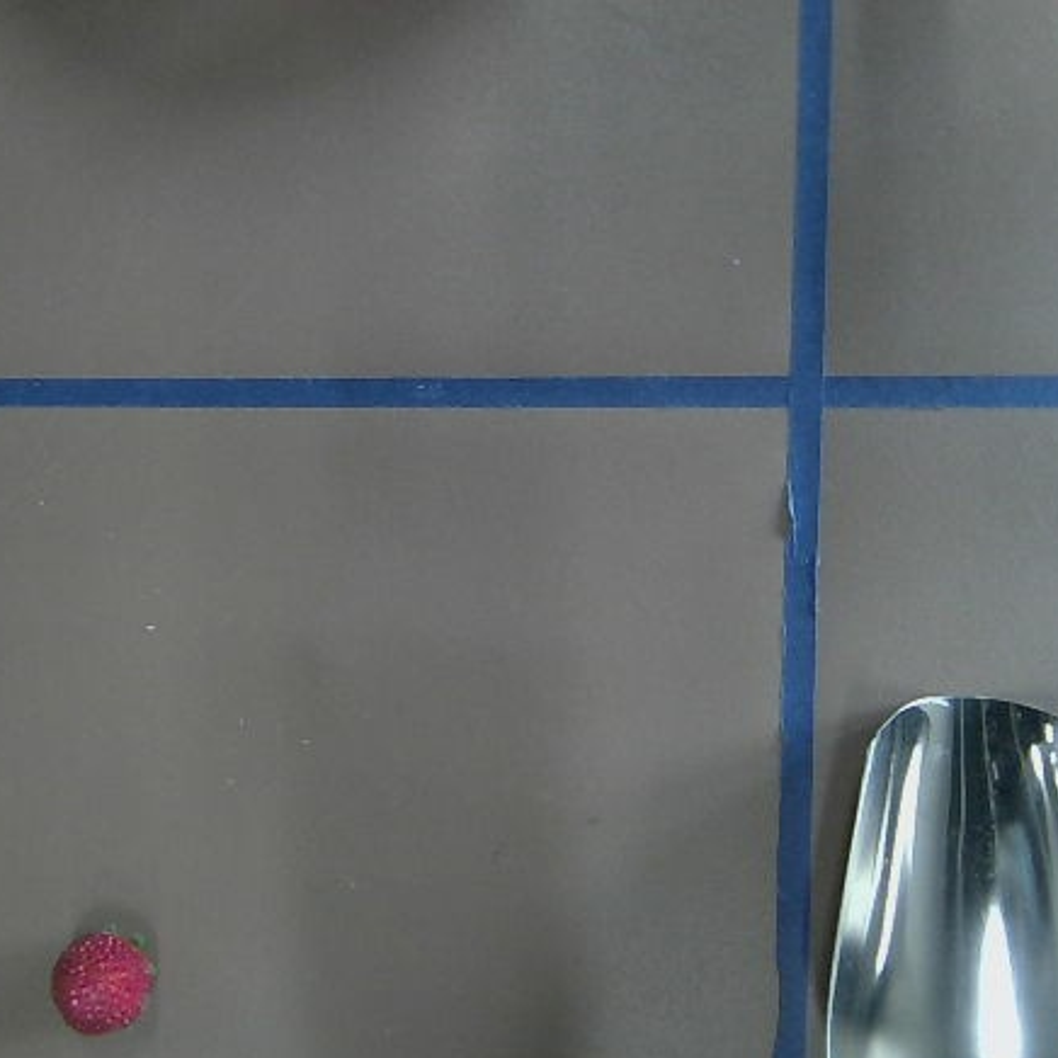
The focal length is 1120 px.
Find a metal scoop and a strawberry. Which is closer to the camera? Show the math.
Metal scoop: pixel (1010, 1020), depth ≈ 32.1 cm
Strawberry: pixel (105, 976), depth ≈ 35.9 cm
Compare the depths: 32.1 < 35.9
Answer: metal scoop
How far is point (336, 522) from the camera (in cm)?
37.5
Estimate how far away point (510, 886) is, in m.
0.362
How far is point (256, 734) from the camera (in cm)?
37.7
